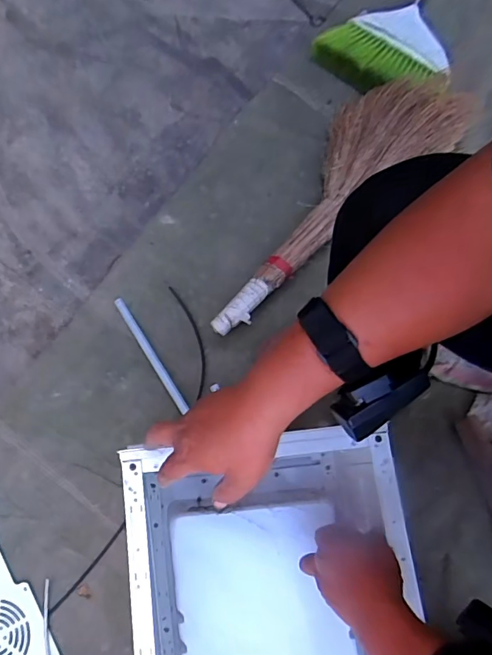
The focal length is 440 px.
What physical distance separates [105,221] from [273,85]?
0.431 meters

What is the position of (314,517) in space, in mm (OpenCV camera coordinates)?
(84, 251, 563)

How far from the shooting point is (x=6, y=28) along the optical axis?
1.030 m

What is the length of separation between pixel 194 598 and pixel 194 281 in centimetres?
54.6

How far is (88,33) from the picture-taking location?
101.2 centimetres

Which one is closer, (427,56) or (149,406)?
(149,406)

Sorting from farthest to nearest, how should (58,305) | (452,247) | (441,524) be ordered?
(58,305), (441,524), (452,247)

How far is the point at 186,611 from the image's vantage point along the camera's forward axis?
20.70 inches

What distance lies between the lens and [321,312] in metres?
0.334

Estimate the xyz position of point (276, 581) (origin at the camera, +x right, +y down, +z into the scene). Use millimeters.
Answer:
(36, 338, 550)

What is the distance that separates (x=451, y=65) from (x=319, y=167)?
29.3 centimetres

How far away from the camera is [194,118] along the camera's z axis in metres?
0.951

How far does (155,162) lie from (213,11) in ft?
1.140

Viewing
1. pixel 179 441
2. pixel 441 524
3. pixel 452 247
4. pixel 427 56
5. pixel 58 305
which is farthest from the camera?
pixel 427 56

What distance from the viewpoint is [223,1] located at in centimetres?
102.1

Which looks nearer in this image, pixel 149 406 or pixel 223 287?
pixel 149 406

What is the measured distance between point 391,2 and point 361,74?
0.223m

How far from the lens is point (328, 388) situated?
349 mm

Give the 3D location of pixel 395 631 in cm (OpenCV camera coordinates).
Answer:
(12.0, 25.2, 35.5)

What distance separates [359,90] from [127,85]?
1.501 feet

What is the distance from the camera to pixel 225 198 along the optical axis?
35.47 inches

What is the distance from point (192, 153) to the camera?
0.926 meters

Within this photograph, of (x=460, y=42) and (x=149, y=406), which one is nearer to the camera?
(x=149, y=406)
